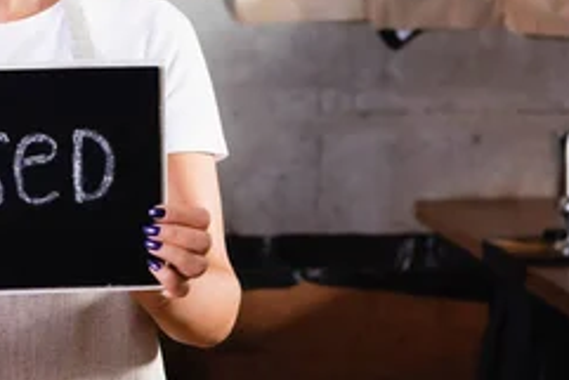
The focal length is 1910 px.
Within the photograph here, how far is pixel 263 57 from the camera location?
438 cm

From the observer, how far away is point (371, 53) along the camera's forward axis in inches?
174

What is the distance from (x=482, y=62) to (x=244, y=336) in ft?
3.44

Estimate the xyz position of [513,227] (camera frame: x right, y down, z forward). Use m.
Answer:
(0.48, 0.08, 4.07)

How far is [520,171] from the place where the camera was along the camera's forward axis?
14.9 feet

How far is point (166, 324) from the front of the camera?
7.29ft

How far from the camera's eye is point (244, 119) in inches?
173

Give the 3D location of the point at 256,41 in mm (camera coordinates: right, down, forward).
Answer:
(-64, -340, 4369)

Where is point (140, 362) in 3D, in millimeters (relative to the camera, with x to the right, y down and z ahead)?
(-175, 209, 2333)

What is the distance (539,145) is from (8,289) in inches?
105

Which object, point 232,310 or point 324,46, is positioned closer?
point 232,310

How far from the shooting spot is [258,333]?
3.80m

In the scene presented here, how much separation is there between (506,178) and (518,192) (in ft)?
0.16

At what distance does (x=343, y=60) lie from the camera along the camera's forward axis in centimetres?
442

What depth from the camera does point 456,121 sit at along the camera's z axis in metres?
4.47

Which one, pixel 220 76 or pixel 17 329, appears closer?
pixel 17 329

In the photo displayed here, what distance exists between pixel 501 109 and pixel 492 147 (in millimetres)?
91

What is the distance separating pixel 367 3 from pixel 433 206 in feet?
1.60

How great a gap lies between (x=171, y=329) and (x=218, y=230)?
14 centimetres

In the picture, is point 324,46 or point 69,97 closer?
point 69,97

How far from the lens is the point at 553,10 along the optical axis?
4438 mm
